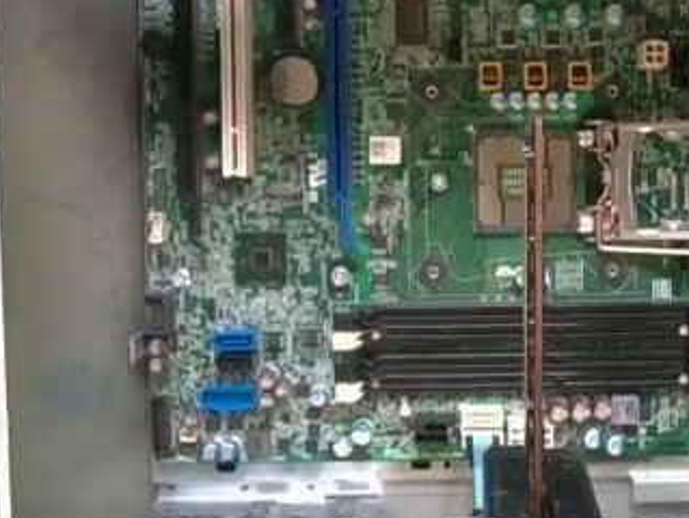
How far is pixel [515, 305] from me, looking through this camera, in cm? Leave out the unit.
34.9

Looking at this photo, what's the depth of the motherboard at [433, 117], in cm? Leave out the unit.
35.1

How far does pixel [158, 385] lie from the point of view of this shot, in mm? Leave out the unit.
378

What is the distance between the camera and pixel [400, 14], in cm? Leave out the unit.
34.7

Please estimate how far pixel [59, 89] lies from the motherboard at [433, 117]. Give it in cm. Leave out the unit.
14.1

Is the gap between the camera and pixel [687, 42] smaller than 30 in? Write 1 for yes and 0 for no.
1

